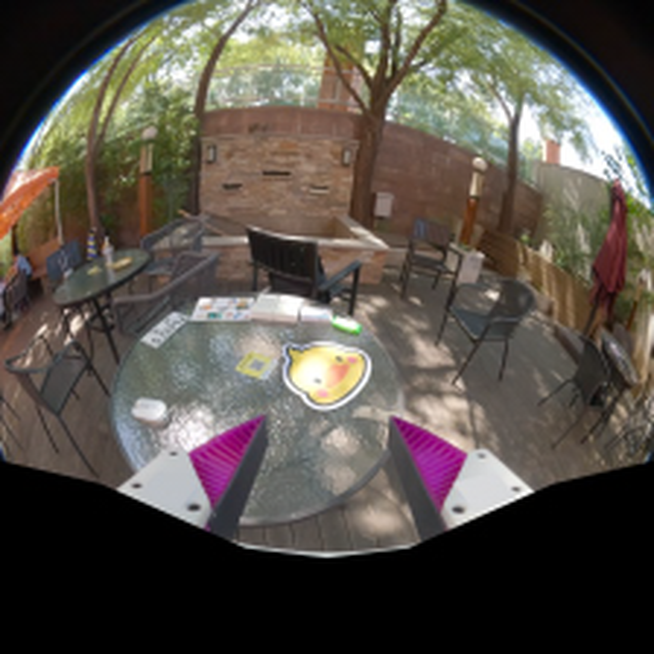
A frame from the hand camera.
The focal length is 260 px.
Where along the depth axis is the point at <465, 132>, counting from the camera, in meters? The distance from the camera to the point at <465, 132> is 3.502 meters.
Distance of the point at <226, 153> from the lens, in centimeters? The point at <226, 153> is at a depth of 316.9 centimeters.
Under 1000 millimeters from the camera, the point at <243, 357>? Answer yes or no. yes
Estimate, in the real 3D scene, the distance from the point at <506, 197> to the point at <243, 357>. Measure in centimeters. Straight-line distance, the point at <506, 197> to the point at <243, 357>: 635.9 centimeters.
